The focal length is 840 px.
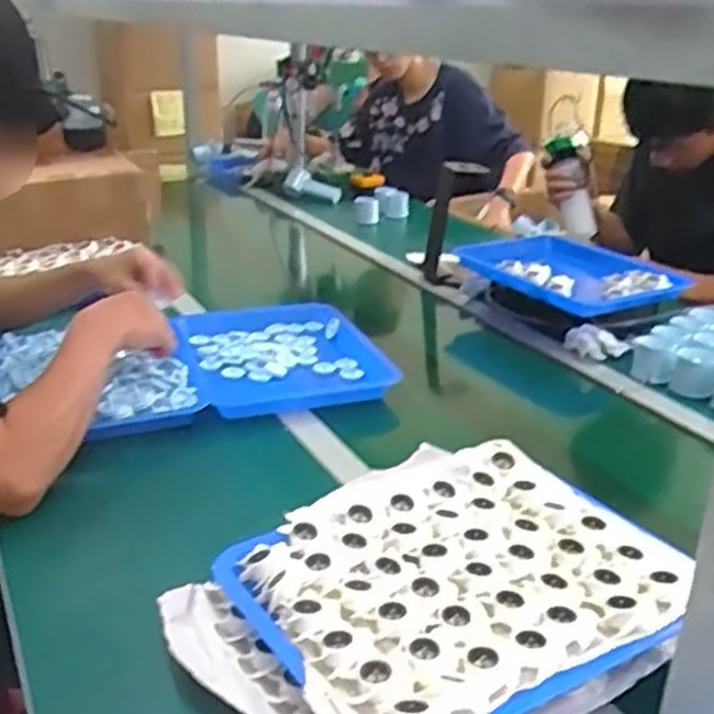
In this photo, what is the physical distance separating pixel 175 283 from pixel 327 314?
0.277 meters

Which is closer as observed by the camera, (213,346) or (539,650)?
(539,650)

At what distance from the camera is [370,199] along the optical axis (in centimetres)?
201.0

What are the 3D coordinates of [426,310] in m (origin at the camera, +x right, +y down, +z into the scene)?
(0.131, -0.088, 1.581)

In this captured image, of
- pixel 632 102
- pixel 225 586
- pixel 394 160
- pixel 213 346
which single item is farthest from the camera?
pixel 394 160

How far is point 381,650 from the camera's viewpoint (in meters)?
0.576

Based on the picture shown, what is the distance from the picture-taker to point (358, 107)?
8.669 ft

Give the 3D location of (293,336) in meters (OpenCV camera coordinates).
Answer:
(-0.096, -0.031, 1.268)

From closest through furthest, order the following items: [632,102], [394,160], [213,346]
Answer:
[213,346] < [632,102] < [394,160]

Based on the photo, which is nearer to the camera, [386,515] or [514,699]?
[514,699]

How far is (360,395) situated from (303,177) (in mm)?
1284

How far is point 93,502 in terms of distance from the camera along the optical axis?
0.877 meters

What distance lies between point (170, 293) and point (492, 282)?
1.899 ft

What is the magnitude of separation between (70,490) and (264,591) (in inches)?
13.90

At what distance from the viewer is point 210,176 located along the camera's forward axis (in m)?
2.617

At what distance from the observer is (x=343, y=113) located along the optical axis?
2.621m

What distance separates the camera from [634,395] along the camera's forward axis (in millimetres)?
1174

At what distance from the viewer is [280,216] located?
2304 mm

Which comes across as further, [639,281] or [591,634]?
[639,281]

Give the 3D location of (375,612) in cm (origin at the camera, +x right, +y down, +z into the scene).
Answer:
(1.3, 18.5, 60.3)

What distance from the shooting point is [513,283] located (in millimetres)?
1391

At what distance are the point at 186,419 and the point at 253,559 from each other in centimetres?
36.6

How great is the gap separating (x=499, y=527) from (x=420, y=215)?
1530 mm
